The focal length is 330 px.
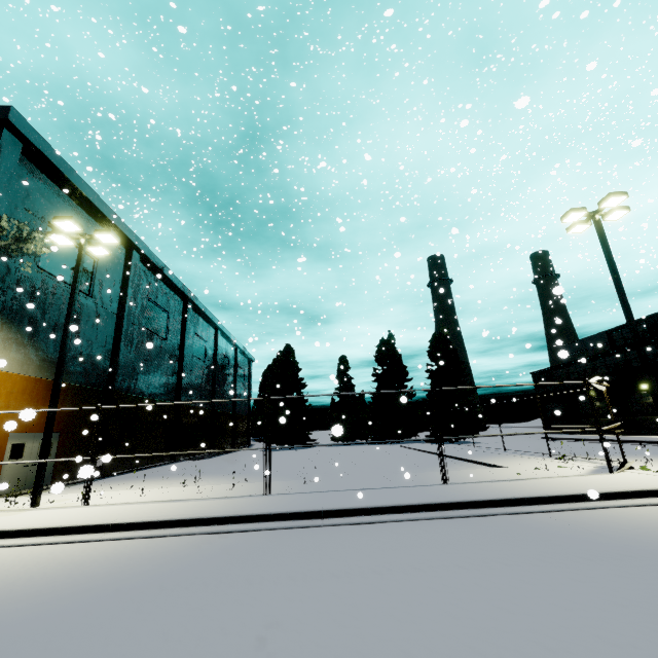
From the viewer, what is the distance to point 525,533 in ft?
20.7

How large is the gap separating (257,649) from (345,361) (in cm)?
4073

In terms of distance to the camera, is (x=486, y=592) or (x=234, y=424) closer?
(x=486, y=592)

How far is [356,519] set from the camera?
7.62m

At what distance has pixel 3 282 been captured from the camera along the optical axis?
14.3m

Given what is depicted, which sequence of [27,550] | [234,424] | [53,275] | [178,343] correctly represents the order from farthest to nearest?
[234,424]
[178,343]
[53,275]
[27,550]

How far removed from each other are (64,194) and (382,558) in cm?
2272

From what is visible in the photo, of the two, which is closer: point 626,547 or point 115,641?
point 115,641

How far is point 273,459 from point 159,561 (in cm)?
2108

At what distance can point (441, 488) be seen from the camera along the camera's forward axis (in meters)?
9.68

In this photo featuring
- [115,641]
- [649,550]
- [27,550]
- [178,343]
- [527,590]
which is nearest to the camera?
[115,641]

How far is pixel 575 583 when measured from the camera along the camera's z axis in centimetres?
431

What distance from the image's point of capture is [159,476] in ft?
60.2

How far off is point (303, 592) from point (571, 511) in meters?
6.75

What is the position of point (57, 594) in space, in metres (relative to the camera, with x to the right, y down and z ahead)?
(-3.99, 3.90, 4.83)

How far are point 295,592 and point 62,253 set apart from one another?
20.8 metres

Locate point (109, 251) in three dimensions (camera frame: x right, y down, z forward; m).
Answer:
(-9.51, -3.36, 14.25)

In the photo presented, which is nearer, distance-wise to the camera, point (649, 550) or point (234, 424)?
point (649, 550)

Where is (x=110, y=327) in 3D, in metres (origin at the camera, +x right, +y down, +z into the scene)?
(-14.24, -0.10, 21.44)

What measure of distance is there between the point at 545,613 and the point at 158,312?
30304mm

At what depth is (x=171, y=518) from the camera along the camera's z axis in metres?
7.82

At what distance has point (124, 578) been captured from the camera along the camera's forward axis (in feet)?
17.3

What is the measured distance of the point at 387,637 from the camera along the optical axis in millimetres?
3393
